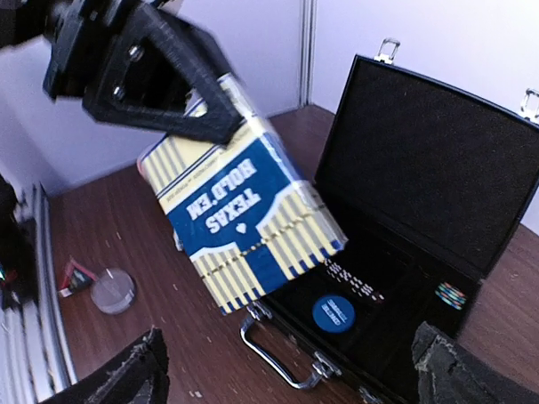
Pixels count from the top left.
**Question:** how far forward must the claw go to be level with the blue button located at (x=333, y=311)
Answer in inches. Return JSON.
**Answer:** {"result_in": 6.9}

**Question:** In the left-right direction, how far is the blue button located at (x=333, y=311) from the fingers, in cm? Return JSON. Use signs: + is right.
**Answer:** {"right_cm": 5.0}

